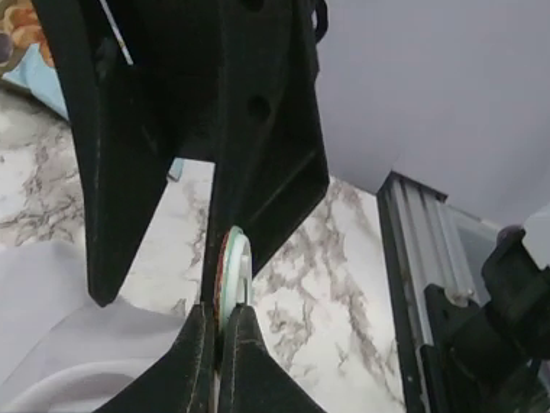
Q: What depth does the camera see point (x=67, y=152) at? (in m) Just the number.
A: 0.525
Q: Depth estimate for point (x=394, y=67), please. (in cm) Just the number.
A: 70.9
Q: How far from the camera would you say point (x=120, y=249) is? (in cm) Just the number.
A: 21.8
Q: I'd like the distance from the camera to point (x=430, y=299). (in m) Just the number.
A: 0.607
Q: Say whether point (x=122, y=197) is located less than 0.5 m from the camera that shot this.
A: yes
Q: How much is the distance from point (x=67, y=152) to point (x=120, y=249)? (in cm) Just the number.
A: 34.1
